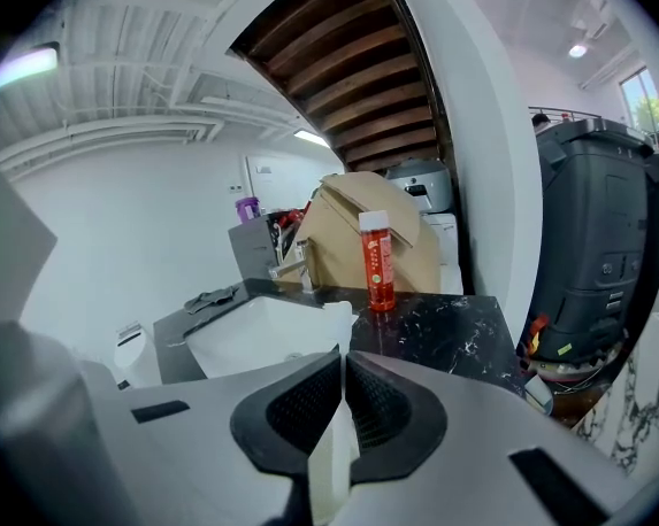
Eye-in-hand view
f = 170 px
Estimate the true distance between the spot at pixel [208, 316] and the spot at pixel [275, 154]. Measure in feet. Reply in plain English. -> The distance from the spot at pixel [208, 316] to the spot at pixel [275, 154] is 10.2ft.
So is the spot at pixel [206, 285] further from the camera than 3ft, would you say? Reply YES or NO. -> YES
Seen from the camera, which is farther off, the spot at pixel [208, 316] or the spot at pixel [275, 154]? Reply in plain English. -> Out of the spot at pixel [208, 316] and the spot at pixel [275, 154], the one further from the camera is the spot at pixel [275, 154].
What margin of depth does the spot at pixel [436, 116] have over the spot at pixel [461, 319] in feet? Reply in plain English. -> The front-to-back separation from the spot at pixel [461, 319] back to the spot at pixel [436, 116] is 3.3ft.
Would you say the spot at pixel [200, 188] lies more than 3ft from where the camera is? Reply YES or NO. -> YES
Could you check if the spot at pixel [397, 141] is closer to the camera than 10ft? Reply YES or NO. -> YES
